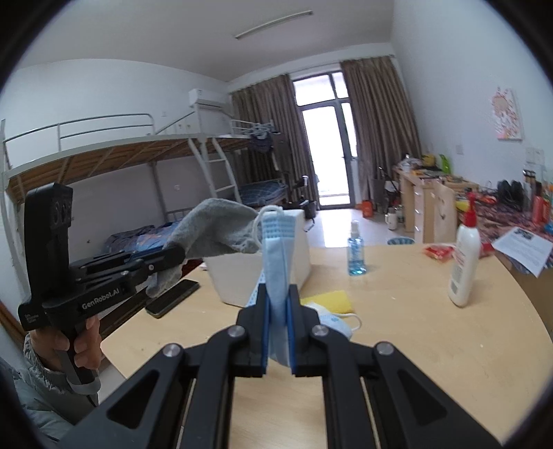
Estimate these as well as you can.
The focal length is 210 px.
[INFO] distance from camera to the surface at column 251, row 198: 3.45 meters
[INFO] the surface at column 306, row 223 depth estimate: 3.40 meters
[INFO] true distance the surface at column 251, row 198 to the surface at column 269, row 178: 0.84 meters
